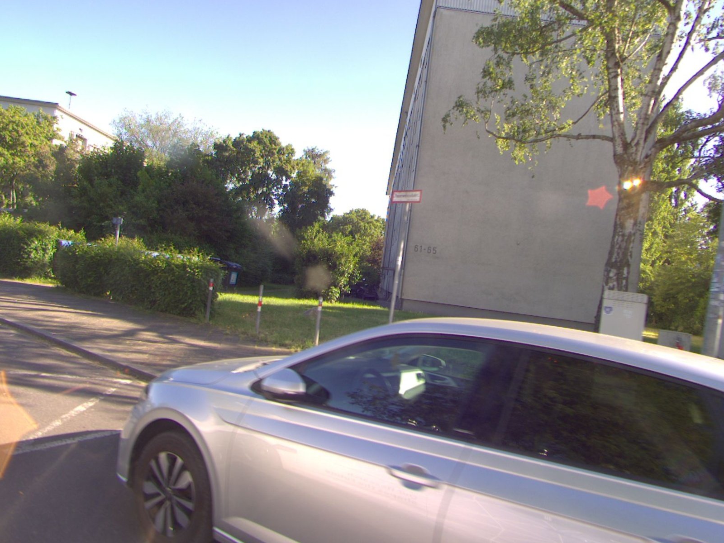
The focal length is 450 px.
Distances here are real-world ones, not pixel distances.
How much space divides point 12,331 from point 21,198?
164 feet

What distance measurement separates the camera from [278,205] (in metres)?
45.3

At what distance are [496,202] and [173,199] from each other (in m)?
15.2

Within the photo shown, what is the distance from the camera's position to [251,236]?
28.8 m

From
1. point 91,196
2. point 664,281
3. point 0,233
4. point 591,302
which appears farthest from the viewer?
point 664,281

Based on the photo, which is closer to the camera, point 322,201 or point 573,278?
point 573,278

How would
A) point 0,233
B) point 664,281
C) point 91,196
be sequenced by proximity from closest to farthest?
point 0,233
point 91,196
point 664,281

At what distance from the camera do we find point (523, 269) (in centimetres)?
2035

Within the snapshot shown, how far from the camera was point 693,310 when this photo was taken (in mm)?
43994

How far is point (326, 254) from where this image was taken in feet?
63.8

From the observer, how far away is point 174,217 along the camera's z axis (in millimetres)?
21023

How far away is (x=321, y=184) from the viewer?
52.1 meters

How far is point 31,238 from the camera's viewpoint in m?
14.8

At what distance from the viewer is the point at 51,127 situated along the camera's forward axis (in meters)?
45.6

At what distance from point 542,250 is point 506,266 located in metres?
1.78

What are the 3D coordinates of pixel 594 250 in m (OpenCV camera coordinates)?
(10.68, -0.92, 20.31)

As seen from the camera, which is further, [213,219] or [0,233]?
[213,219]

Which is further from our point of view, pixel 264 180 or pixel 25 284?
pixel 264 180

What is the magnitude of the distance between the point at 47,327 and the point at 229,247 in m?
16.1

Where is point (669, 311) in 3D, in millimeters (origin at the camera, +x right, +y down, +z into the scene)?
(32135, 3992, 46059)

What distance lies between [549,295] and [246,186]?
33.6 metres

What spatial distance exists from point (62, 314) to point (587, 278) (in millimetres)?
19847

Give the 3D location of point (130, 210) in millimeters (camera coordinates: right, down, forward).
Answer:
(-11150, -2833, 21861)
